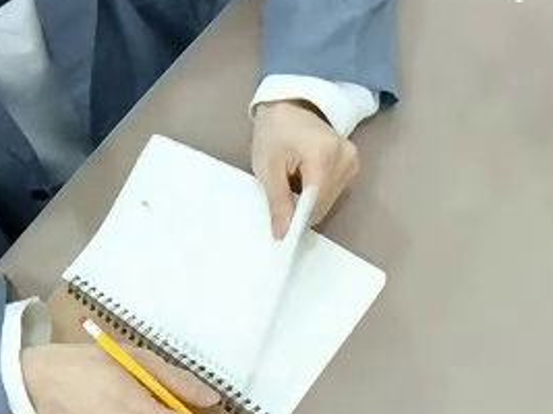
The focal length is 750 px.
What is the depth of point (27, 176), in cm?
71.0
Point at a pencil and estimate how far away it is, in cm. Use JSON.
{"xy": [106, 340], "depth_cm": 53.9}
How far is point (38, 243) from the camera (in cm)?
61.3
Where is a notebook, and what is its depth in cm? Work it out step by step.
Location: (183, 272)
Endpoints: (113, 207), (332, 357)
Size in pixels = sqrt((332 - 113)^2 + (357 - 207)^2) = 265 px
True size ≈ 21.2 cm
Distance = focal length * true size / size in pixels = 750 * 21.2 / 265 = 60.0 cm
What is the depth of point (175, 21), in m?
0.71
